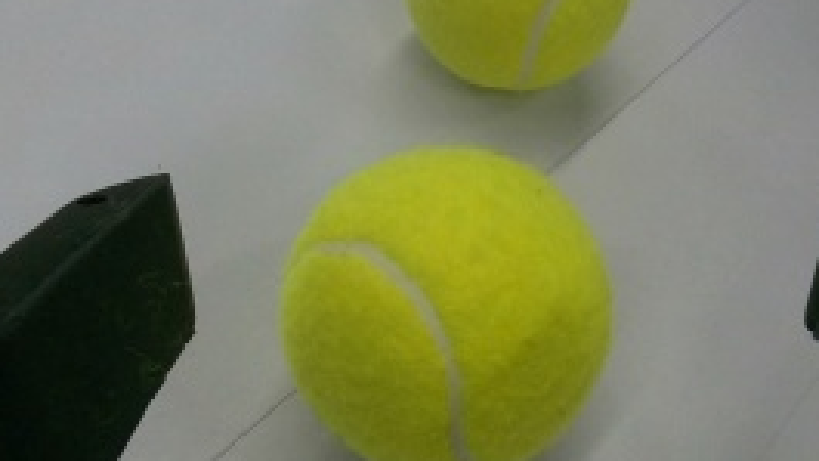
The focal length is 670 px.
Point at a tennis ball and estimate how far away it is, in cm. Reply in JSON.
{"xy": [446, 304], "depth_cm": 10.8}
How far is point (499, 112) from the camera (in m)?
0.21
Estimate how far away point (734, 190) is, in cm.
20.4
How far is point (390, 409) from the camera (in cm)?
11.2
